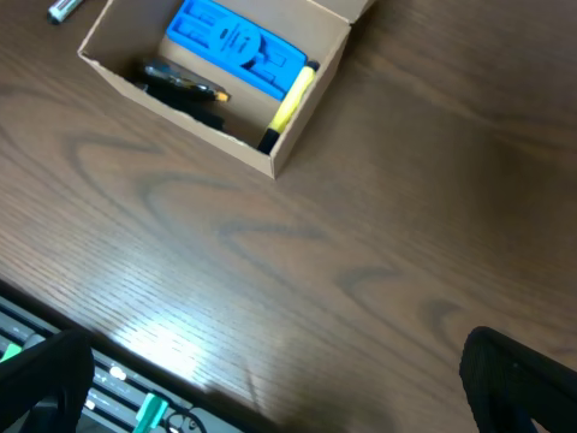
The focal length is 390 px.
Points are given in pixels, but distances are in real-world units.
The distance separating the spot at column 138, row 207 and the spot at column 173, row 343 is roughly 15cm.
Looking through the camera, the spot at column 107, row 276 is about 40cm away.
In camera coordinates, the spot at column 173, row 343 has a depth of 40cm.
In this image, the depth of the spot at column 406, row 235 is roughly 41cm.
